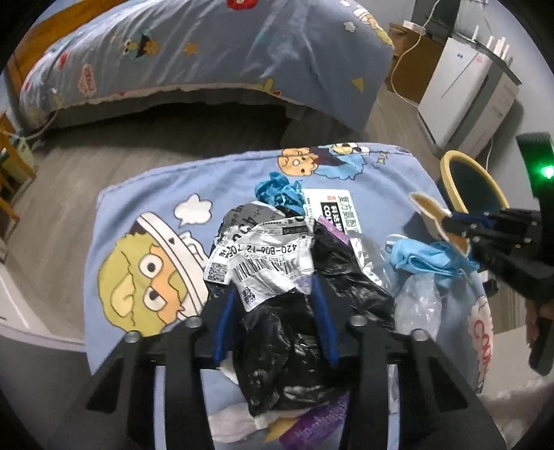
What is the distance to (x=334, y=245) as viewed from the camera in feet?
0.426

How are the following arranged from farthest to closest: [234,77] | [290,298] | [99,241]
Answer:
[234,77] → [99,241] → [290,298]

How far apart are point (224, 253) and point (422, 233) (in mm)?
249

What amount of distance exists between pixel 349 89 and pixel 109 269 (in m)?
0.538

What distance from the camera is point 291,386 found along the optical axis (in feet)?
0.293

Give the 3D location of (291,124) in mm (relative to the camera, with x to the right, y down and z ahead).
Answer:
(39, -289, 542)

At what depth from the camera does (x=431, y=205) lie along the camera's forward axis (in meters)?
0.191

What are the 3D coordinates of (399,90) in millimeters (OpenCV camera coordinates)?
(800, -908, 1008)

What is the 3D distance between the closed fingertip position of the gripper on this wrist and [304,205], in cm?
11.4

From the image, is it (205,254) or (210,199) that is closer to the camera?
(205,254)

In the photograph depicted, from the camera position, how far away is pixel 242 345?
102 millimetres

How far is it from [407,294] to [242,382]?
16.5 cm

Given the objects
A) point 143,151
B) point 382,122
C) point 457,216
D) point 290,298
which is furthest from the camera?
point 382,122

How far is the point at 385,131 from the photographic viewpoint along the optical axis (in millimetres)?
755

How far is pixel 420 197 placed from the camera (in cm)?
20.1

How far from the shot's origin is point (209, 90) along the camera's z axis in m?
0.474

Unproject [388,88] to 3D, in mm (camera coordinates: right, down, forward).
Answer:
(738, -935, 1048)

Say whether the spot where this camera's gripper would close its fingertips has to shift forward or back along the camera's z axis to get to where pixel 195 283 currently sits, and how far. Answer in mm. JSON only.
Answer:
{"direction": "forward", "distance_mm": 64}

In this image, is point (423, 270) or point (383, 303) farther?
point (423, 270)

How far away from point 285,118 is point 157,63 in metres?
0.487

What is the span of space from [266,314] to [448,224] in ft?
0.664

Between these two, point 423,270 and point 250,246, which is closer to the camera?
point 250,246

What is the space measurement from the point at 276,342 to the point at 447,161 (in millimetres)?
399

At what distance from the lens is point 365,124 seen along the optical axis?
453 mm

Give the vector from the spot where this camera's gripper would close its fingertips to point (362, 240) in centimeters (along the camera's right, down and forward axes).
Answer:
(7.0, -2.5, 3.5)

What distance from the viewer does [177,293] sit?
187 millimetres

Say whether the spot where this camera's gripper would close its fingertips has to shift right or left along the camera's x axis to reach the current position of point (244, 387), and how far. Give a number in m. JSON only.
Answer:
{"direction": "left", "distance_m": 0.017}
